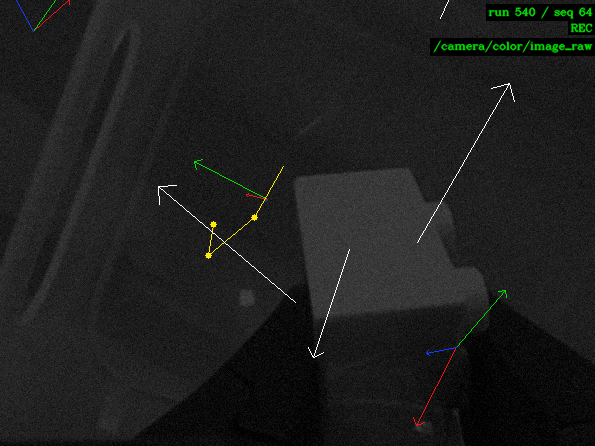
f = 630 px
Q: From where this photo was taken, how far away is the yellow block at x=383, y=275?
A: It's roughly 8.5 cm from the lens.
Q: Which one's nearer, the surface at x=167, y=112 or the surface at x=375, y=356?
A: That's the surface at x=375, y=356.
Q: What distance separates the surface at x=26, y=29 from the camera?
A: The depth is 16.4 cm.
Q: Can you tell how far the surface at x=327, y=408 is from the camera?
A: It's roughly 8.6 cm from the lens.
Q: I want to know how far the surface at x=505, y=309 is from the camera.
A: 9.3 cm.
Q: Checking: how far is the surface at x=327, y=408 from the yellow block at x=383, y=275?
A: My estimate is 2.0 cm.
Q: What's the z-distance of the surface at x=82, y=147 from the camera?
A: Depth: 17.1 cm.
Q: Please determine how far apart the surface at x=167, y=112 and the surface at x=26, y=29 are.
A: Just about 4.1 cm.
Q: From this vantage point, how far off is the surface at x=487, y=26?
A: About 18.1 cm.
